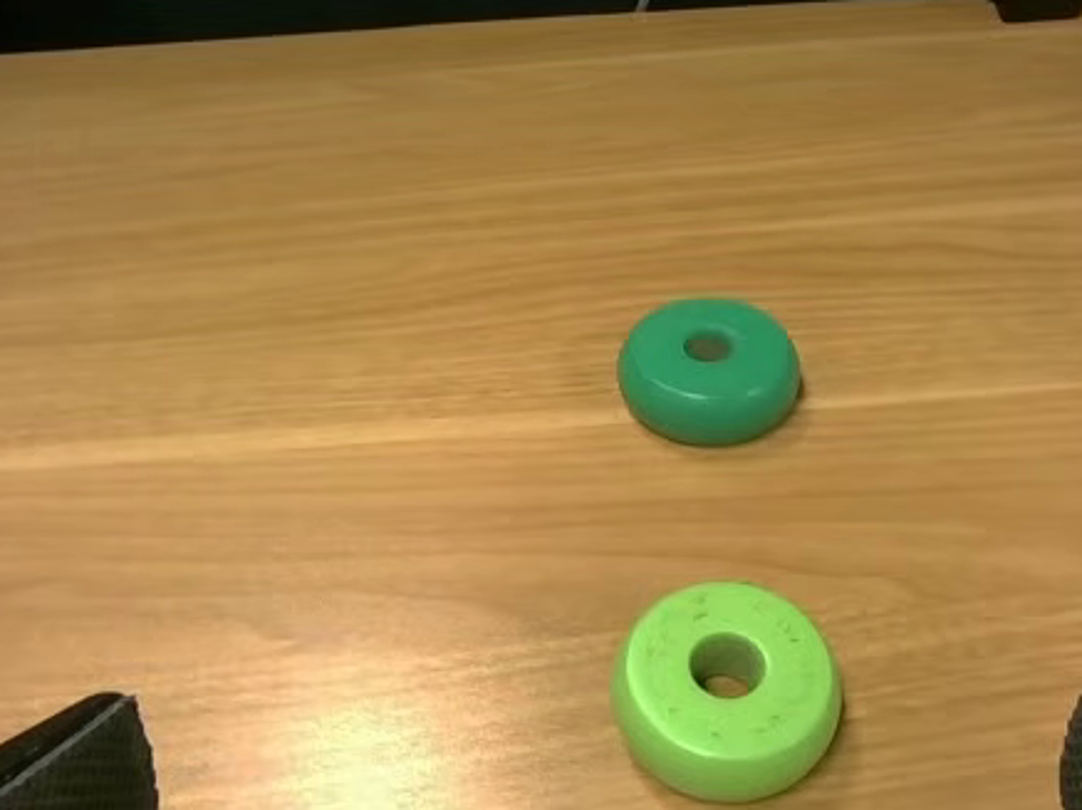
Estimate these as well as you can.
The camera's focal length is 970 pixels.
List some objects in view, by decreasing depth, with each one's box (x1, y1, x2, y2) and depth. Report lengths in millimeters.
1. dark green ring: [619, 300, 800, 446]; 300 mm
2. wooden ring stacker: [612, 582, 842, 803]; 230 mm

